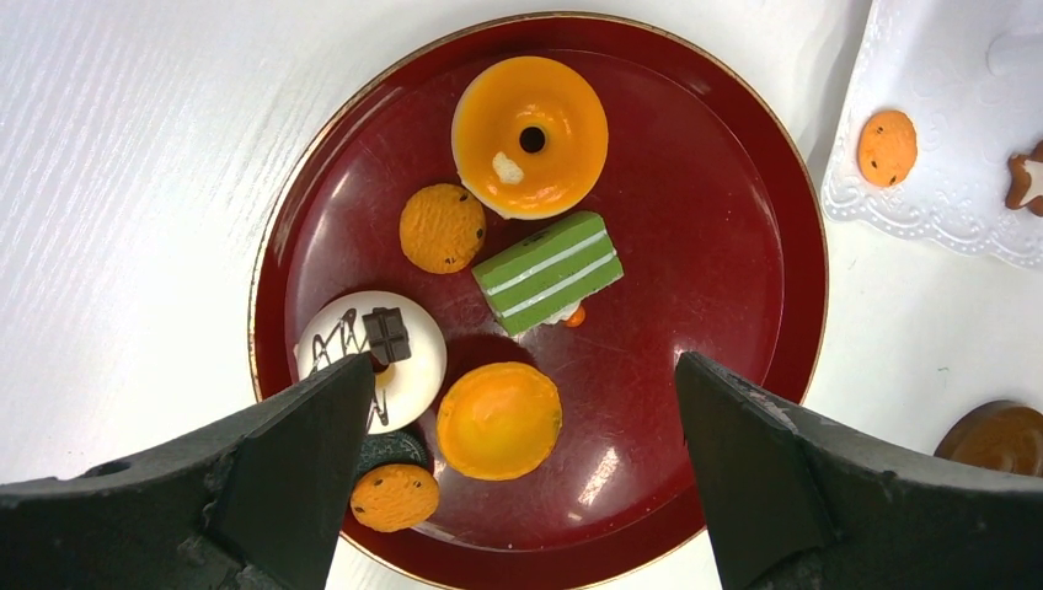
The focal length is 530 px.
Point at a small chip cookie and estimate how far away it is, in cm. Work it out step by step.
Location: (888, 132)
Opposite edges: (887, 111), (887, 186)
Apparent size = 186 - 111 = 75 px
True size ≈ 4.3 cm
Distance = focal length * true size / apparent size = 530 * 4.3 / 75 = 30.4 cm
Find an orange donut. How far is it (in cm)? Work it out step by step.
Location: (530, 123)
Opposite edges: (529, 57), (529, 219)
Apparent size = 219 - 57 = 162 px
True size ≈ 6.9 cm
Distance = focal length * true size / apparent size = 530 * 6.9 / 162 = 22.6 cm
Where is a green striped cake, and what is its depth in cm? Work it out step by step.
Location: (555, 267)
Opposite edges: (490, 308), (612, 242)
Apparent size = sqrt((612 - 490)^2 + (308 - 242)^2) = 139 px
True size ≈ 6.5 cm
Distance = focal length * true size / apparent size = 530 * 6.5 / 139 = 24.8 cm
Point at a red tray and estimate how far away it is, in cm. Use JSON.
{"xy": [704, 202], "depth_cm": 29.3}
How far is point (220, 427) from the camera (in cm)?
9.2
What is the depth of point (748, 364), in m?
0.33
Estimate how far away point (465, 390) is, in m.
0.25
